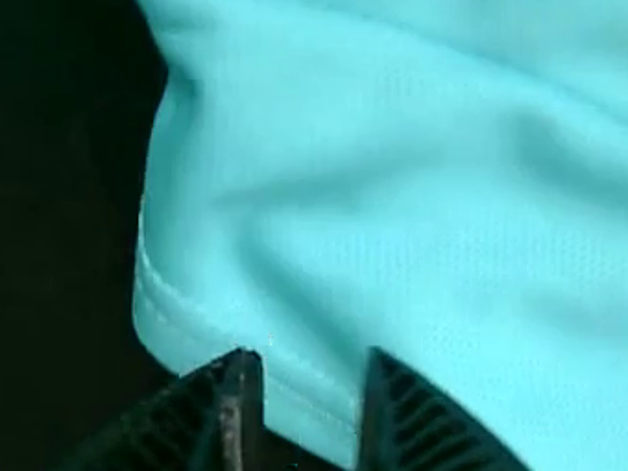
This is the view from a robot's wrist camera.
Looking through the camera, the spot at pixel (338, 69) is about 5.5 inches away.
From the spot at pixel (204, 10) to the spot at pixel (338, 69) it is 0.9 inches.
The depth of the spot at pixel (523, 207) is 5.8 inches.
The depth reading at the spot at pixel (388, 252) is 5.7 inches.
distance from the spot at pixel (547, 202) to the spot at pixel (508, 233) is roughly 0.3 inches
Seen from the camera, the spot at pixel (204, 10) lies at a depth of 5.4 inches.
